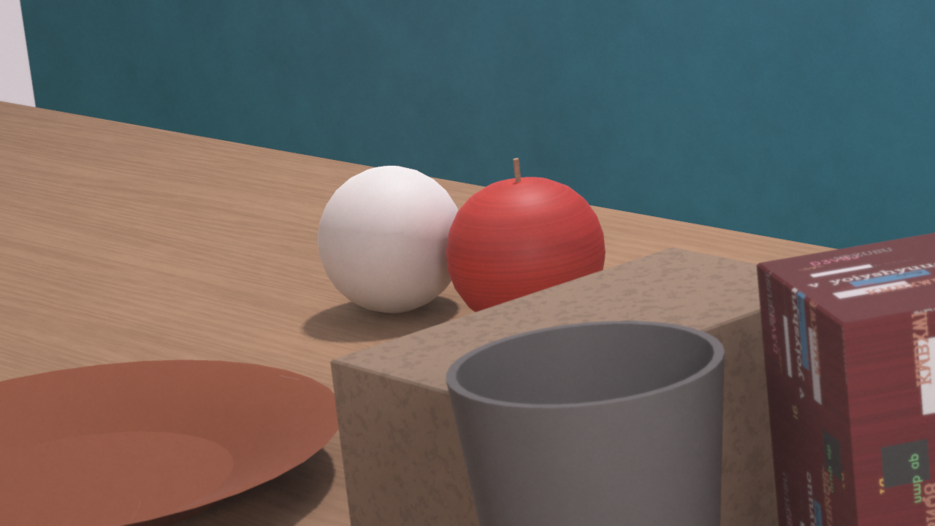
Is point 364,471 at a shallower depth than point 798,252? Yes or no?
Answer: yes
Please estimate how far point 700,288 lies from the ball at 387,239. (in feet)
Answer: Looks like 1.0 ft.
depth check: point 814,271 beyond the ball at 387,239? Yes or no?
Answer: no
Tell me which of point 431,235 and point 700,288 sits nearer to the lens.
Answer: Point 700,288 is nearer.
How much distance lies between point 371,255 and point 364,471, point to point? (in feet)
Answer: The distance is about 1.1 ft.
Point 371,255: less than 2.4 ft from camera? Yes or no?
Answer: no
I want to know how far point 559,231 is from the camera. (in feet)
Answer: Looks like 4.3 ft.
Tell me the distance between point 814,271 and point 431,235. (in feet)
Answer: That's roughly 1.6 ft.
